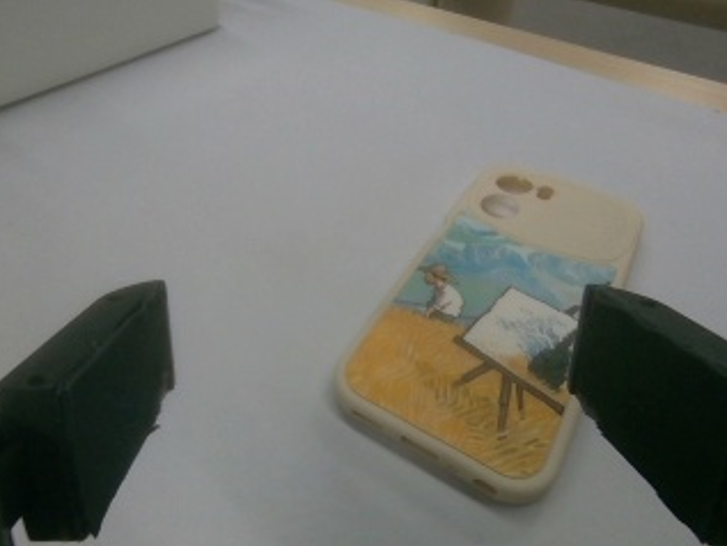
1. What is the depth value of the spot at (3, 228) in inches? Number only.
10
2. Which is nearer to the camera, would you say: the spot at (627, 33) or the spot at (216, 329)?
spot at (216, 329)
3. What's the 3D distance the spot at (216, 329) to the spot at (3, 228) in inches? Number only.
5
